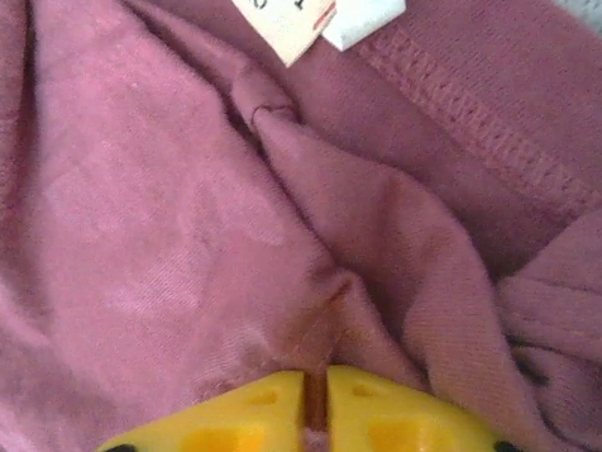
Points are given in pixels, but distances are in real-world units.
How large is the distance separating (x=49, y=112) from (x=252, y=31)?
0.178 feet

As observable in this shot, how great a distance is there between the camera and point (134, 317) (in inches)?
4.41

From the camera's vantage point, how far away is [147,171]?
103 millimetres

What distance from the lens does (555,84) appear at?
71 mm

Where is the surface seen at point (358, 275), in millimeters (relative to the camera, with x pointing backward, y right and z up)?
(-83, 10, -8)

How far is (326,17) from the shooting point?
80 mm

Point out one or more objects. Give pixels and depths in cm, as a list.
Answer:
- small white tag (364, 1): 7.5 cm

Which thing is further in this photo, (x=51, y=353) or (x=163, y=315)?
(x=51, y=353)

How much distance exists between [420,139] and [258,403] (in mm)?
49

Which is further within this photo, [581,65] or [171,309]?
[171,309]

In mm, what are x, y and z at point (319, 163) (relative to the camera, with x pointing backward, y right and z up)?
(-81, 3, 10)

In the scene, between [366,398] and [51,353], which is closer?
[366,398]

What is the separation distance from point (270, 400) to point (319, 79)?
0.177ft

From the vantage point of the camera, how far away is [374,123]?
0.273 feet

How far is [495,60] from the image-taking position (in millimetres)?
74

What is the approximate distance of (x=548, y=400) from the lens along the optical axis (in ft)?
0.221

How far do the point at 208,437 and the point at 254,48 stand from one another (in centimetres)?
6.6

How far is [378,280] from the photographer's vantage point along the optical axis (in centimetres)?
8.4
